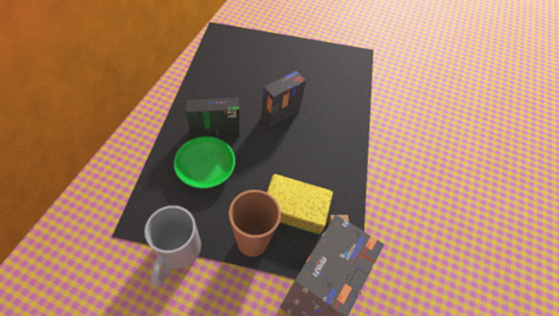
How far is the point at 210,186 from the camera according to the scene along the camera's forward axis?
542 millimetres

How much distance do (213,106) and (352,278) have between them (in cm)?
34.9

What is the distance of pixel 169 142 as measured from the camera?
608 millimetres

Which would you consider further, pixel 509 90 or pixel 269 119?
pixel 509 90

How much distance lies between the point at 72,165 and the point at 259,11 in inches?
23.63

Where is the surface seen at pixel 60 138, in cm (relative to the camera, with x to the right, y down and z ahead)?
(-50.5, -4.5, 75.1)

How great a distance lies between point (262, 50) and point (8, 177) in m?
0.592

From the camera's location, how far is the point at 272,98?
1.922ft

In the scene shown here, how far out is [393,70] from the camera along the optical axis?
0.770 metres

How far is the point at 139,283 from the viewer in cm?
47.3

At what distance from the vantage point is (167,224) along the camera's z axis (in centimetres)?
49.8

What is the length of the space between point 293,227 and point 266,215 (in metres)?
0.075

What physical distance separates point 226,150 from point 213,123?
51 mm

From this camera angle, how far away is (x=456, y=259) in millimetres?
546

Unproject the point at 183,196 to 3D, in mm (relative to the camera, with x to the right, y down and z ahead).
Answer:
(-160, 64, 553)

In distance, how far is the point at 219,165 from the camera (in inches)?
23.15

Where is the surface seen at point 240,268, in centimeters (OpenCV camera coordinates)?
(-5.9, 16.5, 50.1)

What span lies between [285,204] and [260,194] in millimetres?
79

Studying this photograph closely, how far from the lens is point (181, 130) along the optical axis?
62.5 centimetres
